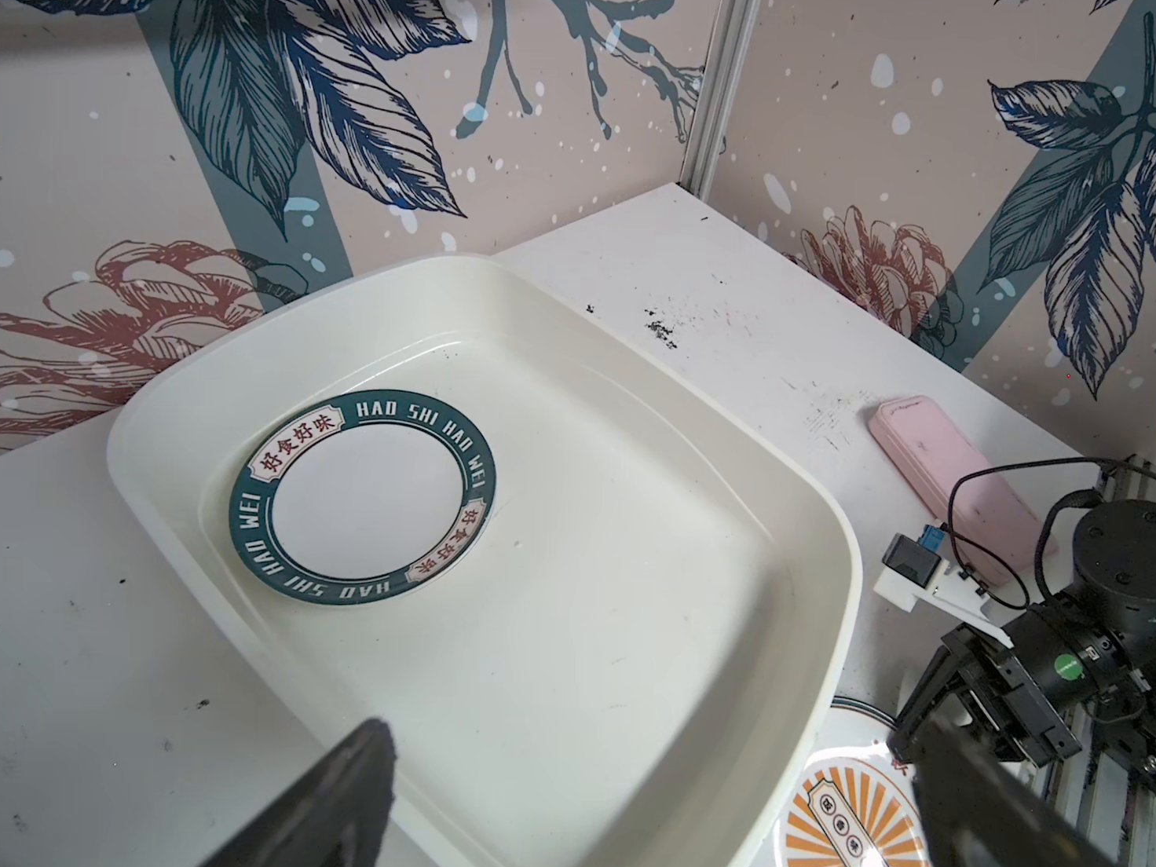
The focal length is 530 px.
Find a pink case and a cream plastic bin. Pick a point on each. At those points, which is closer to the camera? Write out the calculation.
Pink case: at (915, 432), depth ≈ 57.6 cm
Cream plastic bin: at (595, 683), depth ≈ 37.8 cm
Comparison: 37.8 < 57.6
Closer: cream plastic bin
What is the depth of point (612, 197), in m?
0.79
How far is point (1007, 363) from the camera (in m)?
0.72
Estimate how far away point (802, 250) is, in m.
0.84
